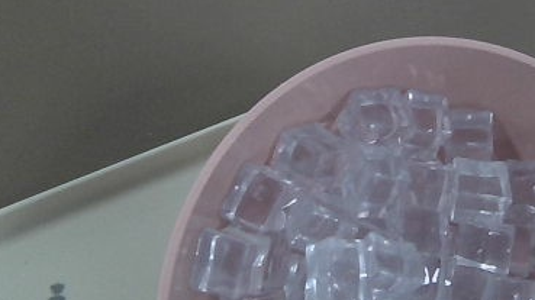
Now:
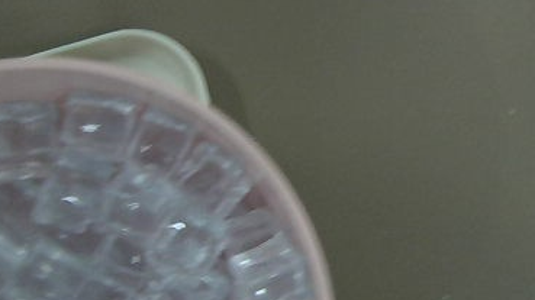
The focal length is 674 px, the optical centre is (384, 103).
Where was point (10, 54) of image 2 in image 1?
[252, 102]
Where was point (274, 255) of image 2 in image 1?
out of view
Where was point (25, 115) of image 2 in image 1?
[356, 123]
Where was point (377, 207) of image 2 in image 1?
out of view
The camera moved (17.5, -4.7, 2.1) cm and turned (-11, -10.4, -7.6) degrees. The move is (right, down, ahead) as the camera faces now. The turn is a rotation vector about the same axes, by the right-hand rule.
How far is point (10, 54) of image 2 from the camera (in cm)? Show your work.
In image 1: (252, 102)
Lens distortion: small
Corrected for the turn = (252, 102) rotated by (11, 10.4, 7.6) degrees = (385, -37)
Disparity in x = 385 - 10 = 375 px
Pixels from centre = 385 - 384 = 1 px
Depth = (focal length · move right - pixels from centre · move ahead) / disparity = (674 · 17.5 - 1 · 2.1) / 375 = (11795 - 2.1) / 375 = 11792.9 / 375 = 31.4 cm
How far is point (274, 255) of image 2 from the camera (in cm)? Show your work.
In image 1: out of view, so can't triangulate
Depth ≈ 24.7 cm
